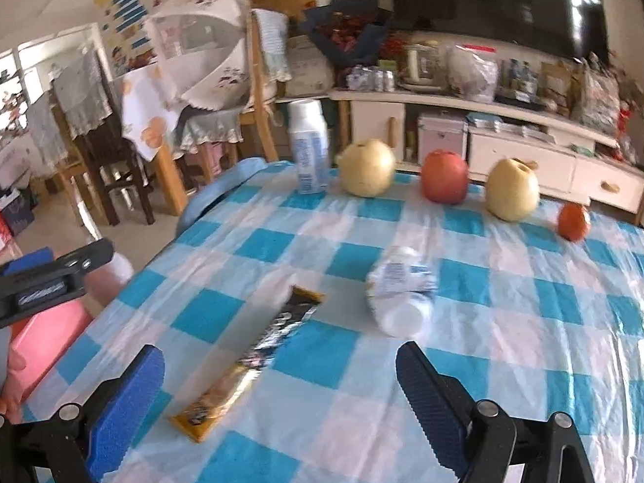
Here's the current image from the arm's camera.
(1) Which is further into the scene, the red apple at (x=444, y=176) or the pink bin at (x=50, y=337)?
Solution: The red apple.
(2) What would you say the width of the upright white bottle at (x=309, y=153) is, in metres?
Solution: About 0.052 metres.
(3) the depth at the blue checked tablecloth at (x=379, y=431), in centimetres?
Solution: About 17.1 centimetres.
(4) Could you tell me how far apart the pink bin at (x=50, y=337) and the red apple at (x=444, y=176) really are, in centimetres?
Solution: About 51.2 centimetres.
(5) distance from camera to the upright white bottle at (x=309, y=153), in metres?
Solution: About 0.397 metres.
